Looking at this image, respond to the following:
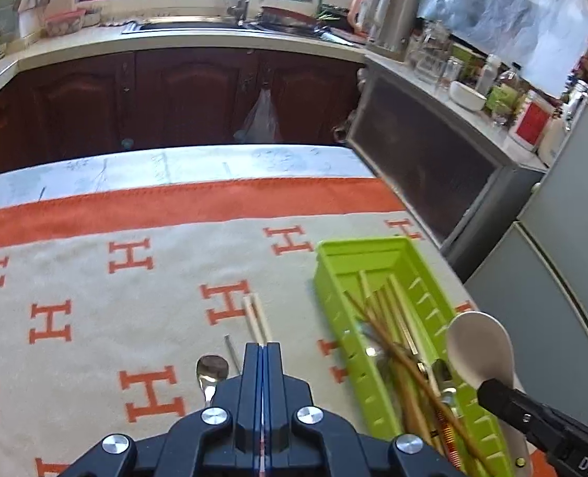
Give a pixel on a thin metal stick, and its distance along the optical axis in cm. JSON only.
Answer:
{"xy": [232, 348], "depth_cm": 25.5}

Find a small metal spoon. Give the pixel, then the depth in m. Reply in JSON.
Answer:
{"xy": [212, 372], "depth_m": 0.232}

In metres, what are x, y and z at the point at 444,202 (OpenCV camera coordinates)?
(0.390, -0.098, 0.771)

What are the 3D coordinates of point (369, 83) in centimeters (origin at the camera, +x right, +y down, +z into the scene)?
(25.9, -51.8, 96.5)

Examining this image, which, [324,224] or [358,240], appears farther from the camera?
[324,224]

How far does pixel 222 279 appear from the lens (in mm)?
303

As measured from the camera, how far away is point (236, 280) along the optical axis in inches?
12.03

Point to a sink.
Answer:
[189, 25]

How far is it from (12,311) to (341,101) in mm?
1089

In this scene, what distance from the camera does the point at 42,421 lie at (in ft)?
0.525

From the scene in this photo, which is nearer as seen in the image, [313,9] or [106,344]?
[106,344]

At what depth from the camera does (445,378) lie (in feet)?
0.855

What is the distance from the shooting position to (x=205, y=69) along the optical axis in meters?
0.806

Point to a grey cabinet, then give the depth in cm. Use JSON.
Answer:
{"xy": [440, 161], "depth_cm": 76.3}

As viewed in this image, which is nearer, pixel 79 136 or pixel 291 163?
pixel 291 163

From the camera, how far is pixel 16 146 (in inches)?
23.63

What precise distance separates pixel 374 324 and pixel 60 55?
93.6cm

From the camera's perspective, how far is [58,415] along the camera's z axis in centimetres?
16.9

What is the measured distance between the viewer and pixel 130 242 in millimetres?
307

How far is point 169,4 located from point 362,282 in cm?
133.9

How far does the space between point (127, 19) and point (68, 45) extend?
435 mm
